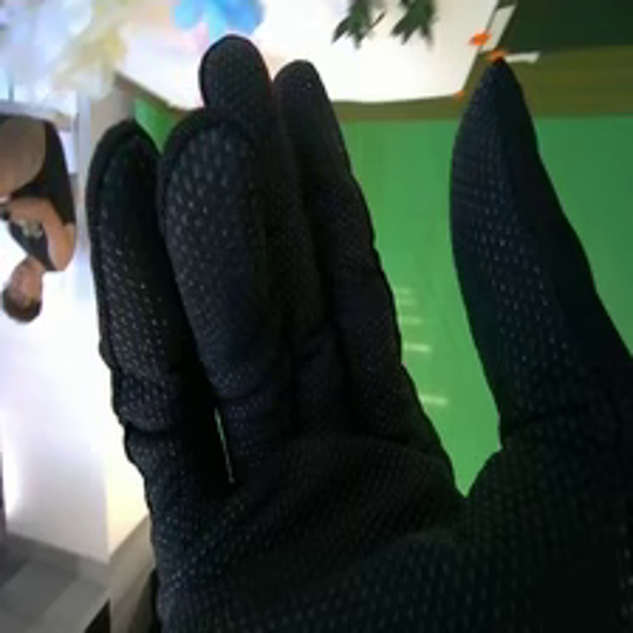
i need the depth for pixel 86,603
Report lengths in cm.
Approximately 258.0cm.
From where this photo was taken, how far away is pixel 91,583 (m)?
Approximately 2.696m.
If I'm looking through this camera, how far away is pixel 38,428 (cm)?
Approximately 258.4cm.
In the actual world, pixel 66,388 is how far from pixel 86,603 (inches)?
Approximately 39.4in.
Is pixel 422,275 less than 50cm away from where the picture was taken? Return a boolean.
False
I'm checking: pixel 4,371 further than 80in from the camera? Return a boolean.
True
